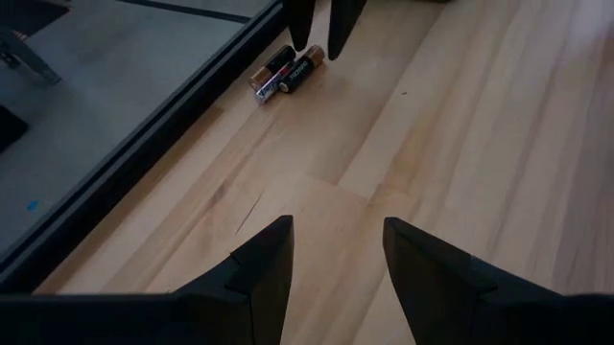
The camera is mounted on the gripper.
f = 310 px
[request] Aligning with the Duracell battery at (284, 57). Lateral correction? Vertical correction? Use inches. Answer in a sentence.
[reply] In its own frame, the gripper should go toward the Duracell battery at (284, 57) by 1.2 inches to the left and 2.4 inches up.
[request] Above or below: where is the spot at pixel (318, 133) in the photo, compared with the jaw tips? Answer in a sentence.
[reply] In the photo, the spot at pixel (318, 133) is above the jaw tips.
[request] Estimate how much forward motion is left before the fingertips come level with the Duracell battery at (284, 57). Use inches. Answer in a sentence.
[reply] In the gripper's forward direction, the gap from the tips to the Duracell battery at (284, 57) measures 6.9 inches.
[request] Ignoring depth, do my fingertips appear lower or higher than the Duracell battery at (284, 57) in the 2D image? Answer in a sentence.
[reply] The fingertips are lower in the 2D image.
